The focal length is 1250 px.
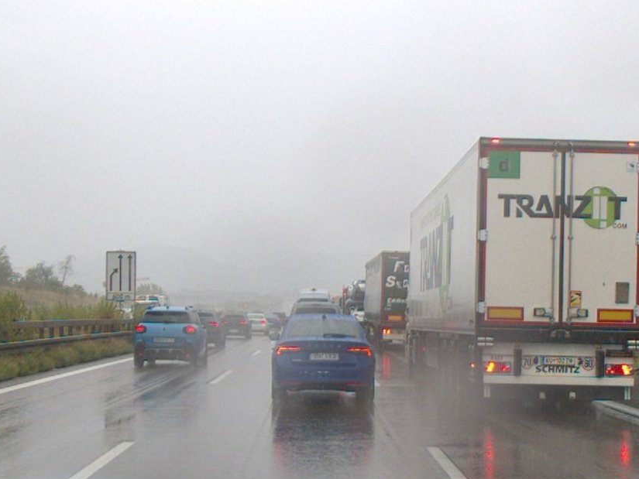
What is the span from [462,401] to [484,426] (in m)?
0.49

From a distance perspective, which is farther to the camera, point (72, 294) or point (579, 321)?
point (72, 294)

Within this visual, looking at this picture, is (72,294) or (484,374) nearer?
(484,374)

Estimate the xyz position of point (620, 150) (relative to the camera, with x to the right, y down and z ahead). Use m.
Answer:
(4.58, -1.28, 19.01)

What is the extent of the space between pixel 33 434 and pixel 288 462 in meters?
34.1

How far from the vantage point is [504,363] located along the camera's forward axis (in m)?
18.8

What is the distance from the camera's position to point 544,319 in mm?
18843

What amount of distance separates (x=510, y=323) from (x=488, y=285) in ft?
2.07

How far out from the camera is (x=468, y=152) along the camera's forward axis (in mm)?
19024

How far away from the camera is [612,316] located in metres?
18.8

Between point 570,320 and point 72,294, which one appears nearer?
point 570,320

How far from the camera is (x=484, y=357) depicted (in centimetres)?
1885

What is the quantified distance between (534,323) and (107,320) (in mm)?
36326

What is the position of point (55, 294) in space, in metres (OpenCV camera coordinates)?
(-11.08, 2.20, 52.70)

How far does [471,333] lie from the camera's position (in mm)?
18832

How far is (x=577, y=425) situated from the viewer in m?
50.6

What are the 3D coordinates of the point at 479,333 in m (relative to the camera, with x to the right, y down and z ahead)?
(2.42, 1.36, 18.86)

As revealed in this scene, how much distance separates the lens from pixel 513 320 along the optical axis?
1879 cm

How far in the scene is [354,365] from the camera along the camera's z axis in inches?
796

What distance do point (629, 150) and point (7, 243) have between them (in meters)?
37.5

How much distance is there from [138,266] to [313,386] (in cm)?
3366
